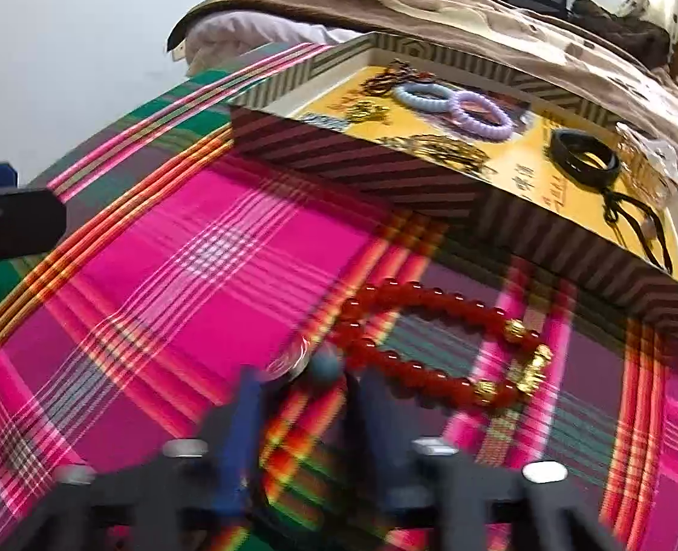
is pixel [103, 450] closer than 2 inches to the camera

Nope

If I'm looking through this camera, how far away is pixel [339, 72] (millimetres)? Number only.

296

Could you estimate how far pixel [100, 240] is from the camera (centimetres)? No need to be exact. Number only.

17

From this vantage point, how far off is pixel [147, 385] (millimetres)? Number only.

121

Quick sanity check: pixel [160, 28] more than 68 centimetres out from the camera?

Yep

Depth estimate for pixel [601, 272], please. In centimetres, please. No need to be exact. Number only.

15

